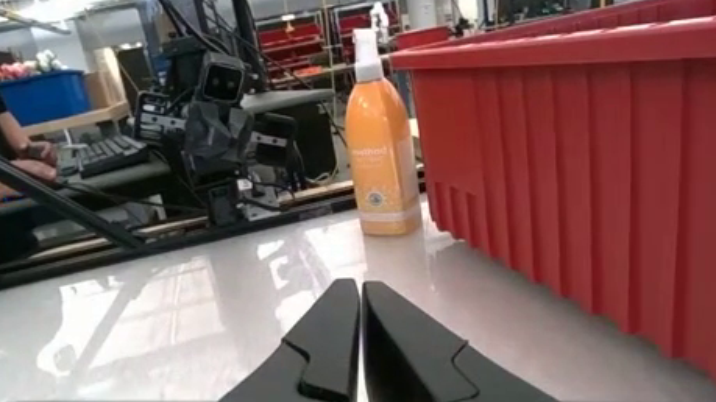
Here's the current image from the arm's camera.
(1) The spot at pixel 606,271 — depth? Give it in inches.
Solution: 15.0
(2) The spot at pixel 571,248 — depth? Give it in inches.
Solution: 16.0
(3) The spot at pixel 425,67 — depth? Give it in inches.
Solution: 20.5
